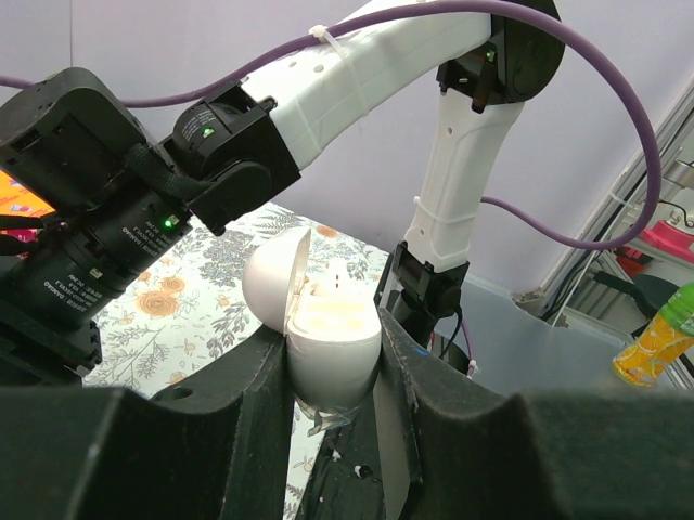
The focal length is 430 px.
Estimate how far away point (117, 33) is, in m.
0.79
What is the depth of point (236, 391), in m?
0.08
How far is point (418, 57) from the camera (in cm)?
30.5
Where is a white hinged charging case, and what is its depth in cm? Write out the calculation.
Location: (329, 322)
Opposite edges: (275, 237), (363, 398)
Size in pixels = sqrt((363 - 275)**2 + (398 - 237)**2) = 183 px
Real size ~ 5.2 cm
Depth = focal length * real size / size in pixels = 430 * 5.2 / 183 = 12.2 cm
